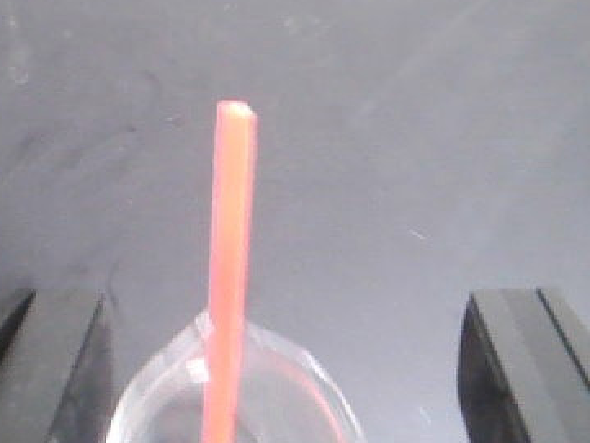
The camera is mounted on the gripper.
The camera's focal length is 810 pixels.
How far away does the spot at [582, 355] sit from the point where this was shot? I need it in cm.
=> About 9.9 cm.
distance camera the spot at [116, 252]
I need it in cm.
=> About 26.5 cm.
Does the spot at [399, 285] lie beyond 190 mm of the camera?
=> Yes.
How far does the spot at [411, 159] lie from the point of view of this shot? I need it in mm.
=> About 304 mm.
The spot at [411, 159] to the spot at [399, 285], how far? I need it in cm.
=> About 5.0 cm.
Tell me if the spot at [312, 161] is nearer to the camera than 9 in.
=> No.
